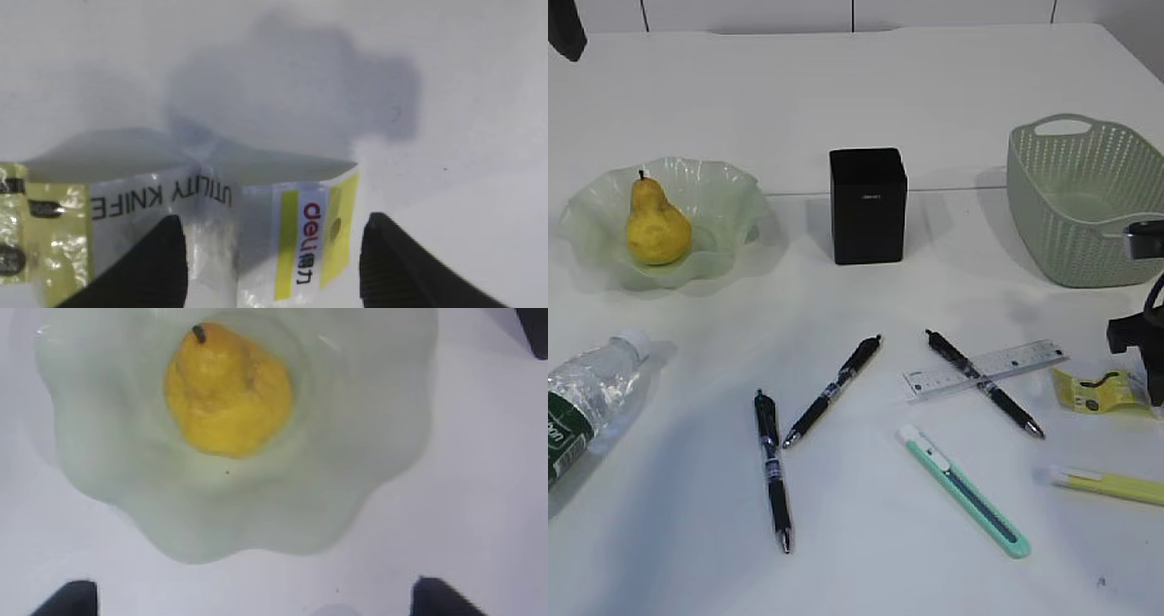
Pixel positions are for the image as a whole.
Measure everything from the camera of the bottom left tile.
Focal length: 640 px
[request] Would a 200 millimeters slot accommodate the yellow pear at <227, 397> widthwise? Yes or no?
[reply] Yes.
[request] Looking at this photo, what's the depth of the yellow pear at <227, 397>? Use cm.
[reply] 32.9 centimeters.
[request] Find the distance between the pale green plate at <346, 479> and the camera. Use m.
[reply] 0.355 meters.
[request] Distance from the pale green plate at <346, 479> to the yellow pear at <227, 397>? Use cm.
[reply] 8.2 centimeters.
